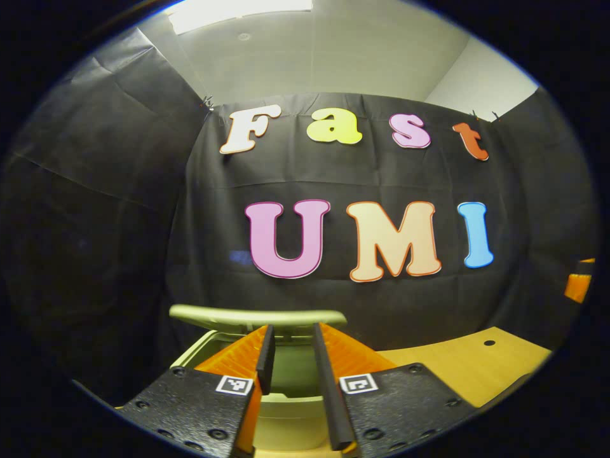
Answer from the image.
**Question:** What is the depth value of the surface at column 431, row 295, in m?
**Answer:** 0.613 metres

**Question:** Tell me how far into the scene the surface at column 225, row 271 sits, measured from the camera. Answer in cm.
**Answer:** 74.6 centimetres

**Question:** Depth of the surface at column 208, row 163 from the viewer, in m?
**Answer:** 0.804 metres

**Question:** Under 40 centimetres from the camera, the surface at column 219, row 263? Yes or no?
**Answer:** no

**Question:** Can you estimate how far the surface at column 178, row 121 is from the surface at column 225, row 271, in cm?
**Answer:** 77.7 centimetres

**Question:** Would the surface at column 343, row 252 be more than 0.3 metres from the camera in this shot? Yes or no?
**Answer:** yes

